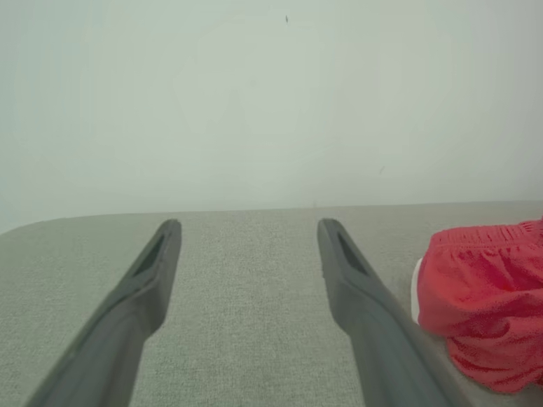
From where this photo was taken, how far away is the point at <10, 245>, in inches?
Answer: Roughly 15.4 in.
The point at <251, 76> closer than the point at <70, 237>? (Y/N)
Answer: N.
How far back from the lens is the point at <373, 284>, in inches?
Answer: Roughly 3.3 in.
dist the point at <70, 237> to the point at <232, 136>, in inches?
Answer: Roughly 12.0 in.
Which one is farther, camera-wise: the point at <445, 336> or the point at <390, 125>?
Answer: The point at <390, 125>.
